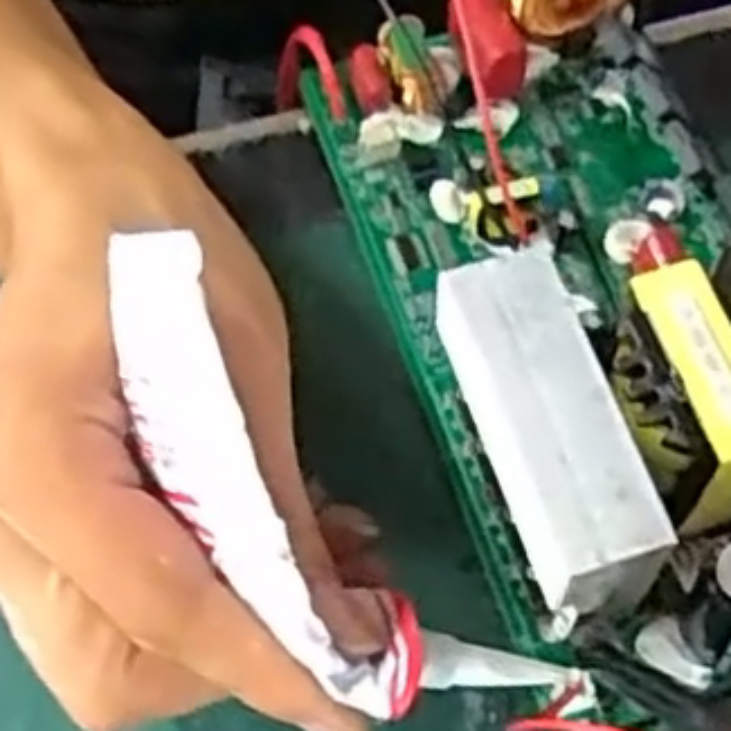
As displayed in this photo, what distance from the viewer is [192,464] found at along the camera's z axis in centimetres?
23.7

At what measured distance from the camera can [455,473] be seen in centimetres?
30.8

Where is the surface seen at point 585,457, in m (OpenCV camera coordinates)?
(0.043, 0.018, 0.255)

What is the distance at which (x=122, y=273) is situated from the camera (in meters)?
0.24

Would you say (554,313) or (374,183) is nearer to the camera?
(554,313)

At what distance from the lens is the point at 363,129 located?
346mm

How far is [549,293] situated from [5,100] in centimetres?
12.7

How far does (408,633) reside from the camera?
0.829 ft

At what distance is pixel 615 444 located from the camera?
25.6 cm

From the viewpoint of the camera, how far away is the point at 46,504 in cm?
23.5

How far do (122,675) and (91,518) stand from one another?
33 millimetres

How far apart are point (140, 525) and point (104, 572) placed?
10 mm

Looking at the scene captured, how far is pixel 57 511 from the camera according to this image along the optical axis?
23.5 cm

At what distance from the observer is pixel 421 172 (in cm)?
34.6

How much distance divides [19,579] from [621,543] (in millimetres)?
113

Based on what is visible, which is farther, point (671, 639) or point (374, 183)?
point (374, 183)

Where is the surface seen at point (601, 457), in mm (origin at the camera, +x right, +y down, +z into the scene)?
(46, 18, 255)

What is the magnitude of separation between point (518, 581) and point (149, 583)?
0.308 ft

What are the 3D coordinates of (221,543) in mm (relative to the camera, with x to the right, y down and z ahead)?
(-26, 32, 241)

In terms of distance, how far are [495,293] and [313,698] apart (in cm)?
8.8
